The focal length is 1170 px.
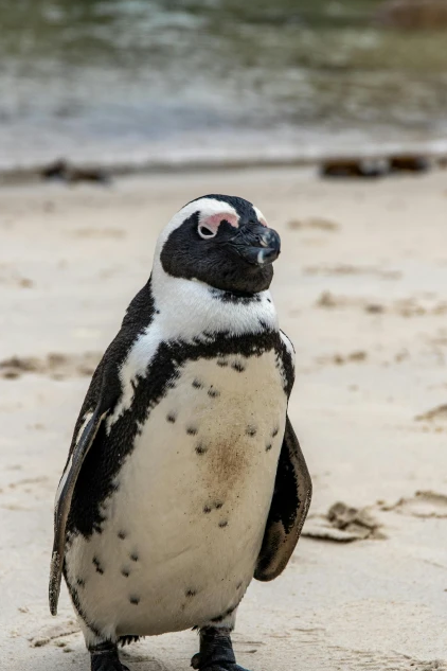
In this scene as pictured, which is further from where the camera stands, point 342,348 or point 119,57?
point 119,57

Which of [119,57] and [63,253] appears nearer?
[63,253]

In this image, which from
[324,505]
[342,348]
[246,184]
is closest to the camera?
[324,505]

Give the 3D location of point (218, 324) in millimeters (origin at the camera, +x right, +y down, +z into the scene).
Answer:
(-9, -21, 2319)

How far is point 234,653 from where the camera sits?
278cm

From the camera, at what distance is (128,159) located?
417 inches

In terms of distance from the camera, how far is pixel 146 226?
7772mm

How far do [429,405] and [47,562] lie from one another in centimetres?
179

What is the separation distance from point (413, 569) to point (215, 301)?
1199 mm

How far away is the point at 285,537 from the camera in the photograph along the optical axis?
108 inches

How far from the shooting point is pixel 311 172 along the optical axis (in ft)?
33.5

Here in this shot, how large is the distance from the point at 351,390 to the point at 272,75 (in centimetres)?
1219

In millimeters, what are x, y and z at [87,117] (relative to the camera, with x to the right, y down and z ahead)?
(-1483, -2377, 12770)

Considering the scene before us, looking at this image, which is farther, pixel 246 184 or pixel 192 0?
pixel 192 0

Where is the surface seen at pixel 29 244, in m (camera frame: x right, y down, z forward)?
(-1.17, -0.55, 7.06)

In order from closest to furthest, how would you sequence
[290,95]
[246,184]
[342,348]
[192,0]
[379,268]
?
[342,348]
[379,268]
[246,184]
[290,95]
[192,0]

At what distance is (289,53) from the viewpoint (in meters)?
18.6

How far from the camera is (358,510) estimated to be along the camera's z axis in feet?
11.6

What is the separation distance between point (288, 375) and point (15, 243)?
15.9 ft

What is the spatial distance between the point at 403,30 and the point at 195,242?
66.5ft

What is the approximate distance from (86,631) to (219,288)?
0.87 meters

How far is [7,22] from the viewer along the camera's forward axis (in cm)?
2114

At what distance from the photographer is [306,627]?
2.89 m
